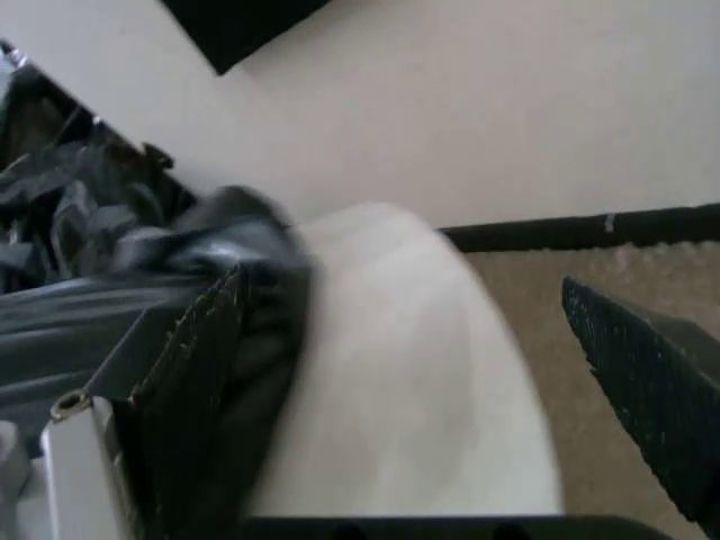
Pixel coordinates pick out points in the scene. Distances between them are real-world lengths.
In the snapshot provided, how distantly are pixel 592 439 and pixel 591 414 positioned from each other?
0.076ft

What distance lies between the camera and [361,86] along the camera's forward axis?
0.43 metres

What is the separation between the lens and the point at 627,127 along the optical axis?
0.35 m

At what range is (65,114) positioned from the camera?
3.024 feet

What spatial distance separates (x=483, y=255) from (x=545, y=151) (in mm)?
216

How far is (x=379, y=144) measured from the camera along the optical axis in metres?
0.50

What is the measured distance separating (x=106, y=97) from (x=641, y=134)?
79.3cm

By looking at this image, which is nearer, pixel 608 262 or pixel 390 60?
pixel 390 60

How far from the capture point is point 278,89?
49.0cm

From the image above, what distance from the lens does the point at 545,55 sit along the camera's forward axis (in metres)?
0.33

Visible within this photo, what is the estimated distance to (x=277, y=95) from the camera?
497 millimetres

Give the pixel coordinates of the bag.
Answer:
[226, 282]

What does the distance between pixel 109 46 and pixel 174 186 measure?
11.94 inches

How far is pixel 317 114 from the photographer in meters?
0.50

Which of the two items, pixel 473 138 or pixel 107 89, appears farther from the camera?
pixel 107 89

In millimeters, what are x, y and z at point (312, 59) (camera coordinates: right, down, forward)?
(-50, -188, 428)

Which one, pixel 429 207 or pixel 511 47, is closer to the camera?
pixel 511 47

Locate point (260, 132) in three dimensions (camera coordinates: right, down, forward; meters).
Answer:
(-0.148, -0.166, 0.576)

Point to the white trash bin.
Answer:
(405, 384)
